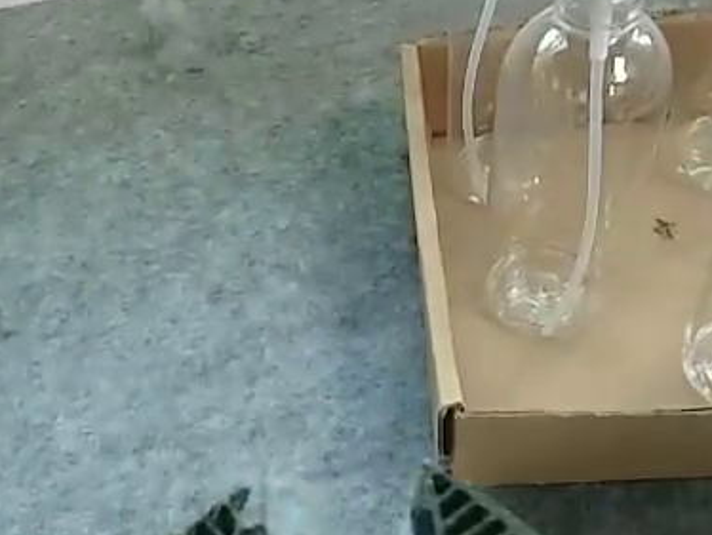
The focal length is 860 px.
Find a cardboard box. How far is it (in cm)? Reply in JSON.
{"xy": [602, 431], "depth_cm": 21.6}
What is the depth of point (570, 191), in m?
0.23
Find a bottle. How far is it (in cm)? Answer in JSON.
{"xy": [585, 79], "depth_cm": 20.6}
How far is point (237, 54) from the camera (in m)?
0.37
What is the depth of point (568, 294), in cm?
26.0
